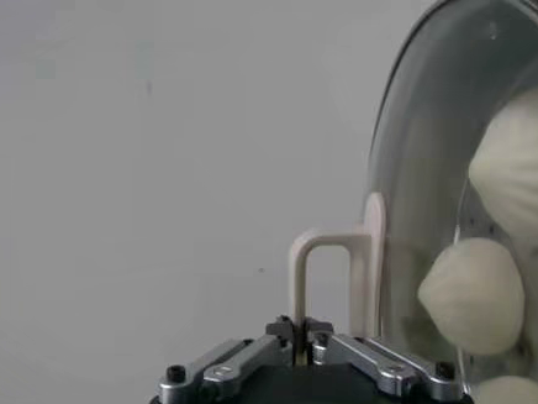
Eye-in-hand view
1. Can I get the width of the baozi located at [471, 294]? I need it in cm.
6.3
